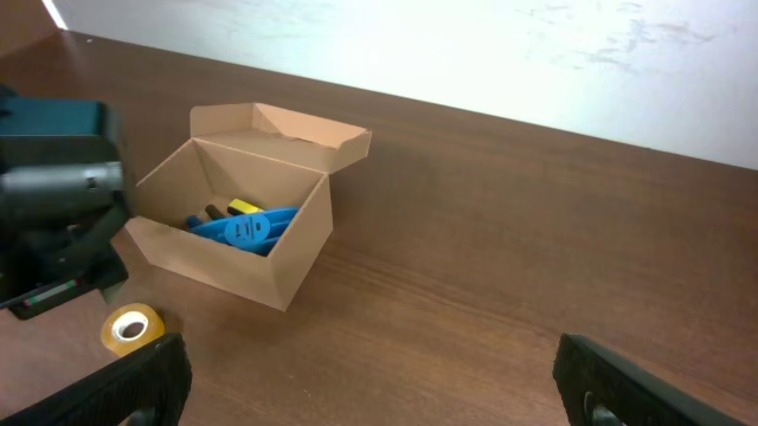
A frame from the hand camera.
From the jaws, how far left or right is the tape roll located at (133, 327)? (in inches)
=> left: 10.5 inches
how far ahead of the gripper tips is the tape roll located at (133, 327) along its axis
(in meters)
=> 0.253 meters
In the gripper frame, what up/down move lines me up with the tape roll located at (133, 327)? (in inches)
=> down: 8.6 inches
